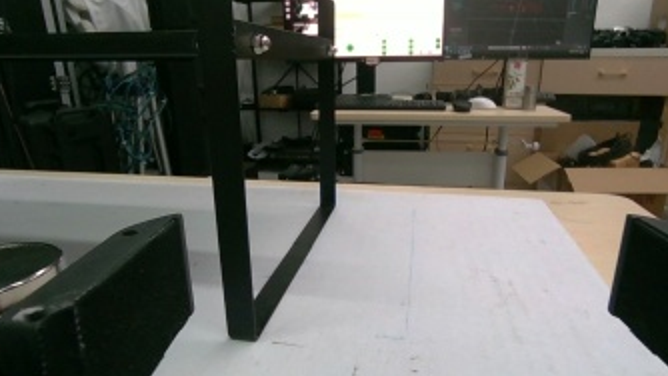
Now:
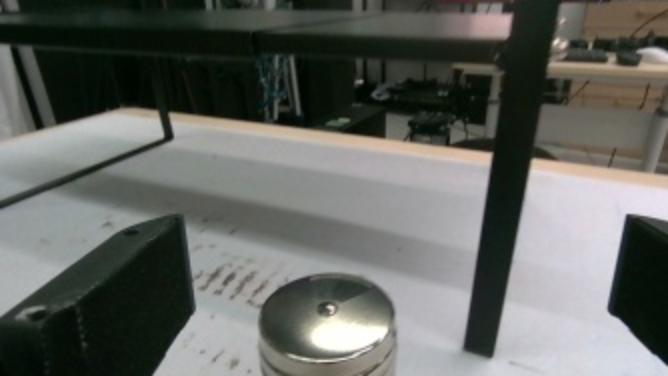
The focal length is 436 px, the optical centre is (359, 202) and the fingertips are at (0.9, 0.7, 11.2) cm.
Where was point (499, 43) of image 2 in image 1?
[199, 32]
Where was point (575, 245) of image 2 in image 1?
[367, 243]
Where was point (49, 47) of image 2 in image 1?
out of view
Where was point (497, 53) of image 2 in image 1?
[196, 41]
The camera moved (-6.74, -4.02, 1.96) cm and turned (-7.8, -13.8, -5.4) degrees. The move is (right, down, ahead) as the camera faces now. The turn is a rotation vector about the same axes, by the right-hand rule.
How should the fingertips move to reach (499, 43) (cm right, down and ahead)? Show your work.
Same point in image 1: (199, 32)
Lens distortion: small
Corrected for the turn = (199, 32) rotated by (7.8, 13.8, 5.4) degrees = (323, -39)
Disparity in x = 323 - 499 = -176 px
Pixels from centre = 323 - 359 = -36 px
Depth = (focal length * move right - pixels from centre * move ahead) / disparity = (436 * (-6.74) - (-36) * 1.96) / (-176) = (-2938.64 - (-70.56)) / (-176) = -2868.08 / (-176) = 16.3 cm
Right of the camera = (x - centre x) * depth / focal length = (499 - 359) * 16.3 / 436 = 5.2 cm
Down from the camera = (y - centre y) * depth / focal length = (43 - 202) * 16.3 / 436 = -5.9 cm
Offset = (right, down, depth) - fingertips = (5.2, -5.9, 16.3) - (0.9, 0.7, 11.2) = (4.3, -6.6, 5.1) cm
Would closing now pinch that exact spot? no
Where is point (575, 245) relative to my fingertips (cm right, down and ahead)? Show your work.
Same point in image 1: (367, 243)
Lens distortion: small
Corrected for the turn = (367, 243) rotated by (7.8, 13.8, 5.4) degrees = (473, 189)
Disparity in x = 473 - 575 = -102 px
Pixels from centre = 473 - 359 = 114 px
Depth = (focal length * move right - pixels from centre * move ahead) / disparity = (436 * (-6.74) - 114 * 1.96) / (-102) = (-2938.64 - 223.44) / (-102) = -3162.08 / (-102) = 31.0 cm
Right of the camera = (x - centre x) * depth / focal length = (575 - 359) * 31.0 / 436 = 15.4 cm
Down from the camera = (y - centre y) * depth / focal length = (245 - 202) * 31.0 / 436 = 3.1 cm
Offset = (right, down, depth) - fingertips = (15.4, 3.1, 31.0) - (0.9, 0.7, 11.2) = (14.5, 2.4, 19.8) cm
Would closing now pinch that exact spot? no
